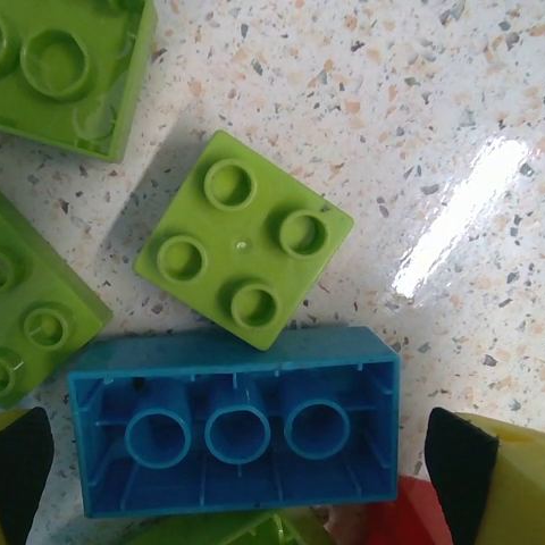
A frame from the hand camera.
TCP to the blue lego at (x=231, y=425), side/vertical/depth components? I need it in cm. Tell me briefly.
I'd say 0.2 cm left, 0.0 cm up and 0.2 cm forward.
